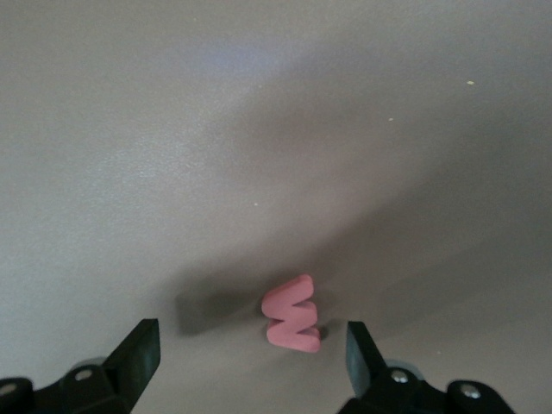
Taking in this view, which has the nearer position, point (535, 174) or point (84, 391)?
point (84, 391)

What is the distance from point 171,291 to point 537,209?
0.551 feet

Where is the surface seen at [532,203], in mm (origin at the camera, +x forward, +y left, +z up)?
(141, -109, 2)

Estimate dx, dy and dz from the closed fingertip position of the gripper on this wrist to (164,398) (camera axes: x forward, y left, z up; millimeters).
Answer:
(9, 49, -40)

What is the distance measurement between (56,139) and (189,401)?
0.143 metres

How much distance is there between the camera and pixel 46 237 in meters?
0.157

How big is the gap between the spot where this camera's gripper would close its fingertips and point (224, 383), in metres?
0.034

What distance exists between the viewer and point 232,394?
0.557 ft

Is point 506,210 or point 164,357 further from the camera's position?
point 164,357

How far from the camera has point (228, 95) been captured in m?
0.138

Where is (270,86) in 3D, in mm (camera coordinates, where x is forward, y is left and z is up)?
(137, 3, 50)

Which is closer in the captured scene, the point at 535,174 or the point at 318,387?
the point at 535,174

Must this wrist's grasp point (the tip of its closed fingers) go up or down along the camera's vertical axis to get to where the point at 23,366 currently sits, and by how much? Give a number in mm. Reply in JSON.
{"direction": "down", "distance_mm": 23}

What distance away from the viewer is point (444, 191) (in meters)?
0.142

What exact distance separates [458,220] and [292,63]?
0.097 m

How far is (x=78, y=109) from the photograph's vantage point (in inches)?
5.62

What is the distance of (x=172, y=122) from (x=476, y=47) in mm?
126

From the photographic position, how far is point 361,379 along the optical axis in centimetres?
12.1

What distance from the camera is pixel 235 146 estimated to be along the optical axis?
14.3 centimetres

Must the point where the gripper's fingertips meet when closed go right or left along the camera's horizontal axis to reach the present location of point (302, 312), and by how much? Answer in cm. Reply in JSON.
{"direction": "right", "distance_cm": 2.2}

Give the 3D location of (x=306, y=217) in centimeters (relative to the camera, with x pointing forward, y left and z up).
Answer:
(14.8, -1.3, -0.4)

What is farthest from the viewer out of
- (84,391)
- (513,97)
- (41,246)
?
(41,246)

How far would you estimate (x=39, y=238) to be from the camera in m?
0.157

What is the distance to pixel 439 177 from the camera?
0.463 ft

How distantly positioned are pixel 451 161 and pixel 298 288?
85mm

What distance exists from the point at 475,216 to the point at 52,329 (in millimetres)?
209

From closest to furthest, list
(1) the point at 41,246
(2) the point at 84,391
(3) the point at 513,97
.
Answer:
(2) the point at 84,391 → (3) the point at 513,97 → (1) the point at 41,246
